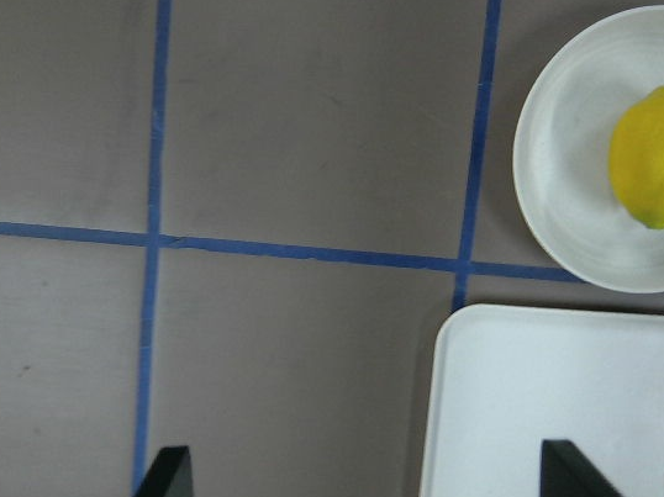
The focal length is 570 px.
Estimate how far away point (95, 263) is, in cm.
44.2
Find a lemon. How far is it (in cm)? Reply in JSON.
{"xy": [660, 141], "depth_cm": 37.3}
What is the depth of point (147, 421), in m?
0.459
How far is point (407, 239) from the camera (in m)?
0.438
